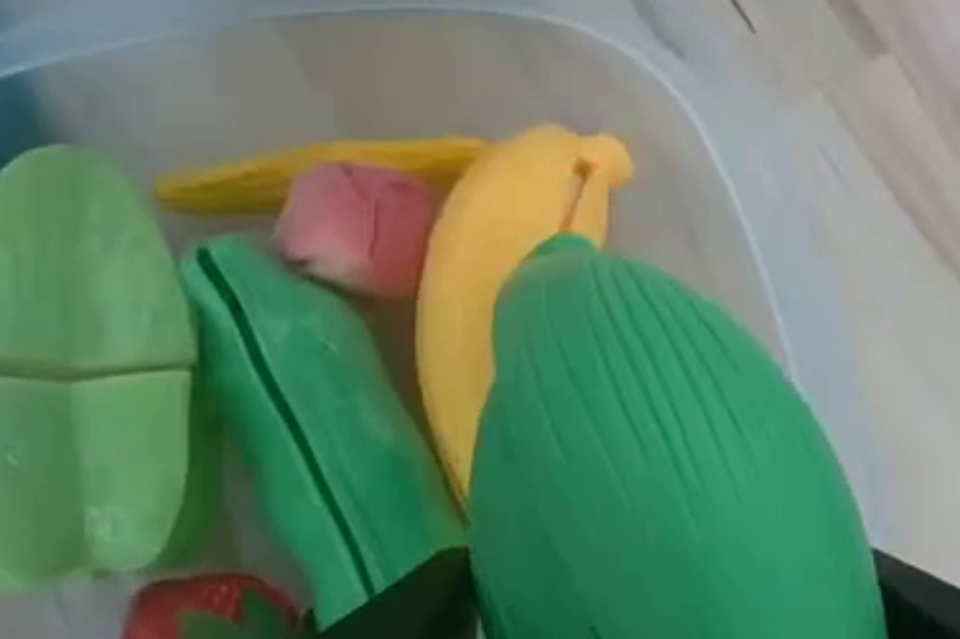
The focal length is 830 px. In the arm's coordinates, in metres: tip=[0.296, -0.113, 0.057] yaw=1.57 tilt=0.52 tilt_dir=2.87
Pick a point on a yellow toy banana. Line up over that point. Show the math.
Yellow toy banana: pixel (530, 192)
Going straight down, the gripper lands at: (661, 578)
Offset right in the picture ~ -0.015 m
Offset up in the picture ~ 0.071 m
Picture right, in the arm's axes = (cos(yaw), sin(yaw)) = (cos(1.57), sin(1.57)) = (0.001, 1.000)
Picture up, in the arm's axes = (-sin(yaw), cos(yaw)) = (-1.000, 0.001)
Move = offset right * picture right + offset up * picture up = -0.015 * (0.001, 1.000) + 0.071 * (-1.000, 0.001) = (-0.071, -0.015) m
New position = tip + move = (0.296, -0.113) + (-0.071, -0.015) = (0.225, -0.128) m
Distance to move = sqrt((-0.071)**2 + (-0.015)**2) = 0.073 m
Lined up already (within 0.02 m)? 0.073 >= 0.02, so no
